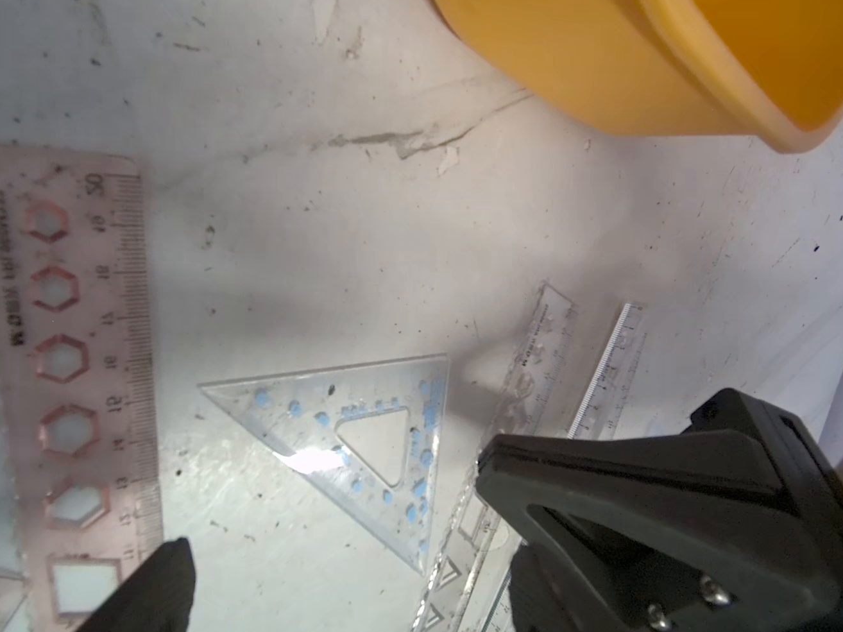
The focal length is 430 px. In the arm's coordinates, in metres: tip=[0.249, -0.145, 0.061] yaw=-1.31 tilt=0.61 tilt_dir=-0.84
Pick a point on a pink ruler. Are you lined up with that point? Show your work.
Pink ruler: pixel (133, 357)
Where the gripper would land, going straight down: (280, 470)
Gap right in the image: about -0.037 m
Gap up in the image: about 0.040 m
Image right, in the arm's axes = (cos(yaw), sin(yaw)) = (cos(-1.31), sin(-1.31)) = (0.258, -0.966)
Image up, in the arm's axes = (-sin(yaw), cos(yaw)) = (0.966, 0.258)
Move = gap right * image right + gap up * image up = -0.037 * (0.258, -0.966) + 0.040 * (0.966, 0.258) = (0.029, 0.046) m
Target = tip + move = (0.249, -0.145) + (0.029, 0.046) = (0.278, -0.099) m
Distance to move = sqrt(0.029^2 + 0.046^2) = 0.054 m
Lined up (within 0.02 m)? 0.054 >= 0.02, so no
